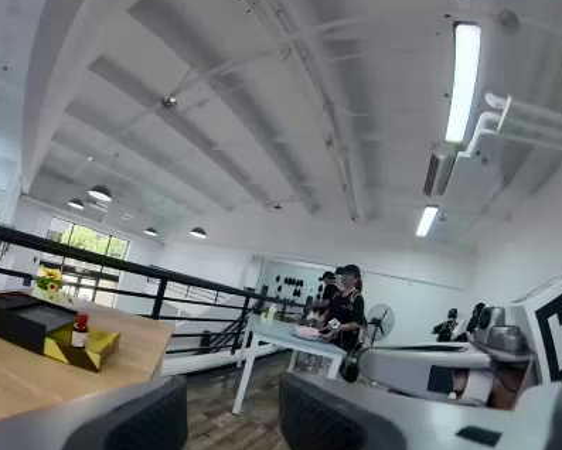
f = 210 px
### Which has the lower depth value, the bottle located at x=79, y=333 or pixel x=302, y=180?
the bottle located at x=79, y=333

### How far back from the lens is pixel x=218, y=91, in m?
2.82 m

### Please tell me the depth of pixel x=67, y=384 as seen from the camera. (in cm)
21 cm

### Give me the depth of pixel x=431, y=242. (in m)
5.02 m

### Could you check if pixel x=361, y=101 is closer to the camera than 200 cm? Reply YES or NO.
NO

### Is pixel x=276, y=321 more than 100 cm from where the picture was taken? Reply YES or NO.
YES

